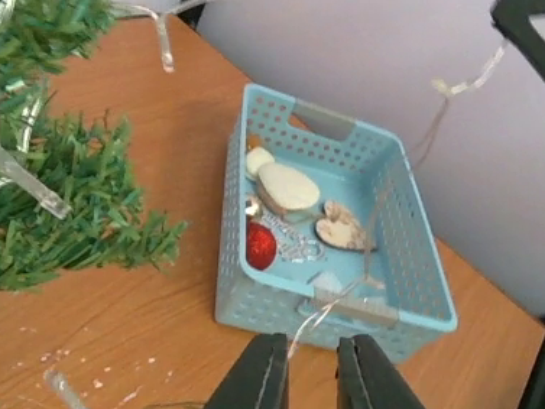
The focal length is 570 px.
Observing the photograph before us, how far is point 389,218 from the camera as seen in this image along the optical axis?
0.660 metres

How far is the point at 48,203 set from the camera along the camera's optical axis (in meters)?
0.205

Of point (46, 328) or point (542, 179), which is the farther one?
point (542, 179)

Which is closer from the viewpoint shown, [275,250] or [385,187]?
[275,250]

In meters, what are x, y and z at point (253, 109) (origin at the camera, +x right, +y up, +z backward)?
(-0.022, 0.114, -0.669)

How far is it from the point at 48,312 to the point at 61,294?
2.0cm

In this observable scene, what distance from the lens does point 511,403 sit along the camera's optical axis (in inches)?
22.85

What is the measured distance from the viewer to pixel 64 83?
2.134ft

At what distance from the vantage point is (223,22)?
923mm

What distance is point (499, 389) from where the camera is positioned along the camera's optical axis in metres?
0.589

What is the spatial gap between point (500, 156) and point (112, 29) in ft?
1.819

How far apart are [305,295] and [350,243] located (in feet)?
0.663

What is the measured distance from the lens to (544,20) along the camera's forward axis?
637mm

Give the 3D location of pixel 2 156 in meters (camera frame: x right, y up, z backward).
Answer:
(-0.076, 0.014, -0.164)

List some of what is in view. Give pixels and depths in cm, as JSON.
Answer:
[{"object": "pale disc", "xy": [285, 188], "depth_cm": 65.2}, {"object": "red ball", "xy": [260, 246], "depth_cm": 53.2}, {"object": "wooden heart", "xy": [340, 231], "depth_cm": 65.0}]

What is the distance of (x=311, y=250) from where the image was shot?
0.617 meters

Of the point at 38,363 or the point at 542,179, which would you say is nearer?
the point at 38,363

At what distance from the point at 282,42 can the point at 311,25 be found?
0.197 ft
